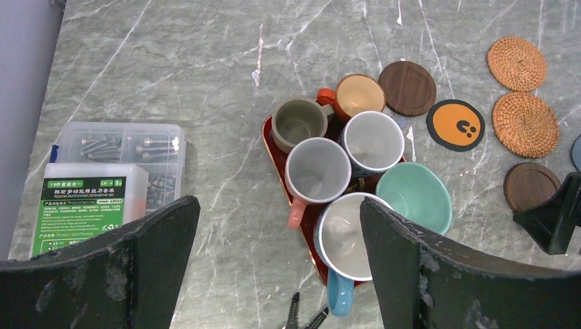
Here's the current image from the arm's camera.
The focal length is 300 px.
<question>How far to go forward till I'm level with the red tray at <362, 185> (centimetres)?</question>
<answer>In the gripper's forward direction, the gap from the tips to the red tray measures 14.8 cm.</answer>
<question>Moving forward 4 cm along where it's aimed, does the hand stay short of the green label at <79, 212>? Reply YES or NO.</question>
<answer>YES.</answer>
